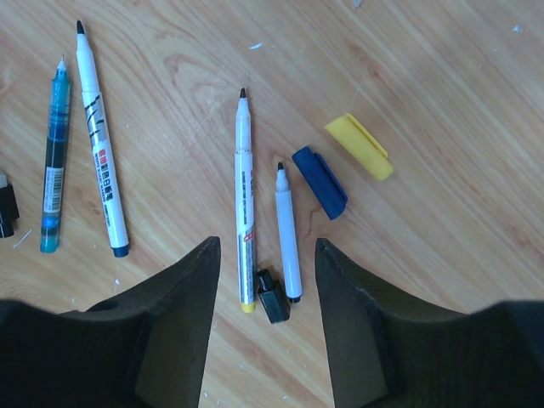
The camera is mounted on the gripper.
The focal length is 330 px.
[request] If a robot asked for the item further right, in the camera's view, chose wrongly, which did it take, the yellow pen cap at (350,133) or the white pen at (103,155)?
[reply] the white pen
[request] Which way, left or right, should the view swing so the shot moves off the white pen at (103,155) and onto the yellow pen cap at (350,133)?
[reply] right
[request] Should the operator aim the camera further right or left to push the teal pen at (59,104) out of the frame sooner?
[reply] right
